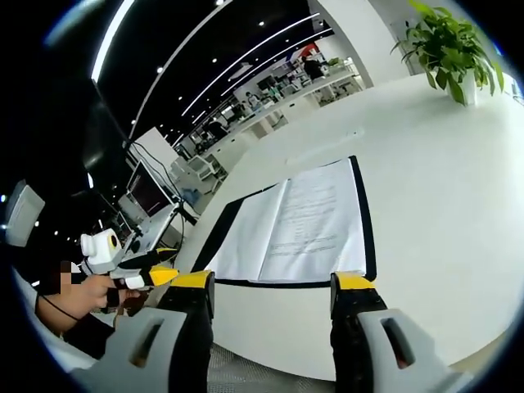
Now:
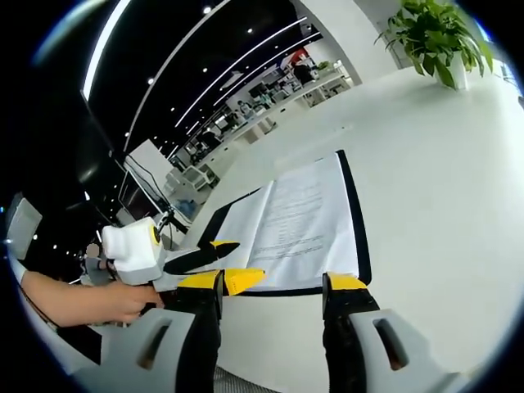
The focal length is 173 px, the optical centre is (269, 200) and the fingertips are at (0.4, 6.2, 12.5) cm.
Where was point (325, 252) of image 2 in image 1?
[338, 251]
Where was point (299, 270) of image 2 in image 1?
[315, 266]
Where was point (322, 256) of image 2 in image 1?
[335, 255]
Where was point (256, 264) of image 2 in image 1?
[273, 258]
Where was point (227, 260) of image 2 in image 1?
[242, 255]
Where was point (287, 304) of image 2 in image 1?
[303, 295]
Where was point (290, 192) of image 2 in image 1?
[305, 193]
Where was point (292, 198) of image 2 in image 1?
[308, 199]
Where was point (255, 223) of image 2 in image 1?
[270, 220]
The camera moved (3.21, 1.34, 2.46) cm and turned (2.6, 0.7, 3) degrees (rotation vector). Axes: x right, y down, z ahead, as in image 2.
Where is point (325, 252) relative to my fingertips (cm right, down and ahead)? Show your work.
Match in image 1: (338, 251)
Lens distortion: too large to triangulate
Depth by eye ≈ 20.6 cm
Right of the camera ≈ 7.2 cm
Down from the camera ≈ 6.7 cm
Offset = (right, down, depth) - fingertips = (7.2, 6.7, 20.6) - (0.4, 6.2, 12.5) = (6.8, 0.5, 8.1) cm
Would closing now pinch that exact spot? no
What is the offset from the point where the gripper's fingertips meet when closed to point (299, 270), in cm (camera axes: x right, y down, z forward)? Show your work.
Match in image 1: (315, 266)
Lens distortion: too large to triangulate
Depth by eye ≈ 21.4 cm
Right of the camera ≈ 4.0 cm
Down from the camera ≈ 9.3 cm
Offset = (right, down, depth) - fingertips = (4.0, 9.3, 21.4) - (0.4, 6.2, 12.5) = (3.6, 3.1, 8.9) cm
Would closing now pinch that exact spot? no
